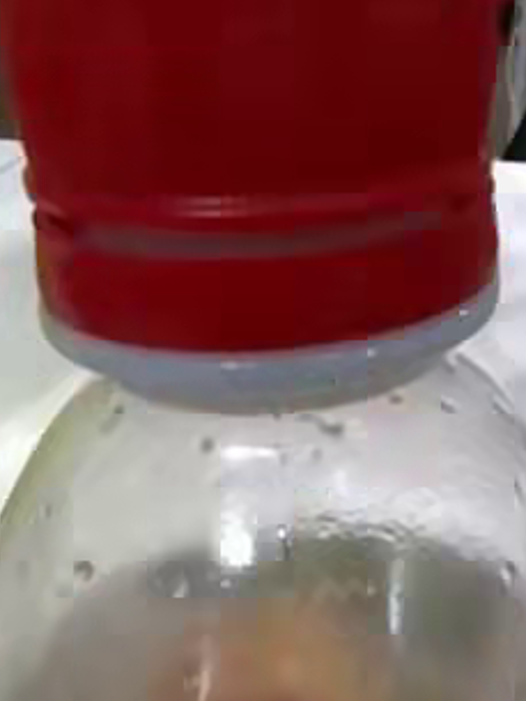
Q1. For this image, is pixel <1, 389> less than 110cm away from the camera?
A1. yes

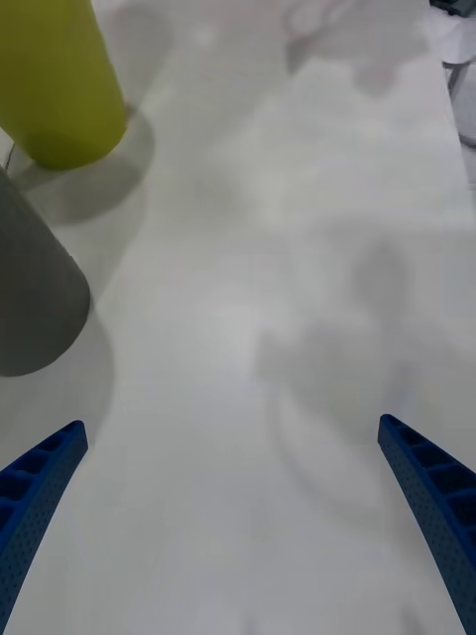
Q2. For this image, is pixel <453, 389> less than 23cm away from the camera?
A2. no

